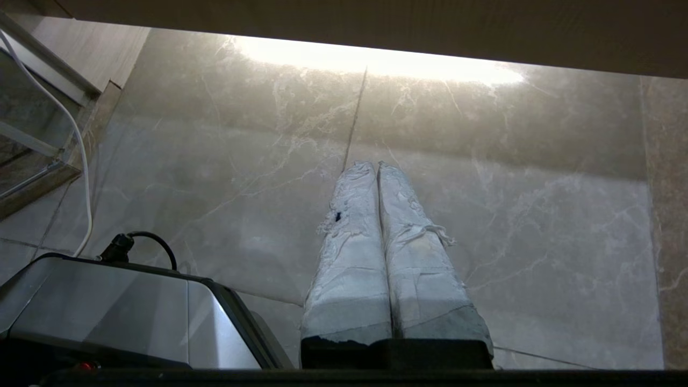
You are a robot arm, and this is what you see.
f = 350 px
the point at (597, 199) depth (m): 0.63
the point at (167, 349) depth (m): 0.38
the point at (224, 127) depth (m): 0.73
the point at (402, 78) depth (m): 0.75
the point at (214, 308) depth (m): 0.39
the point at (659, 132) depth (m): 0.63
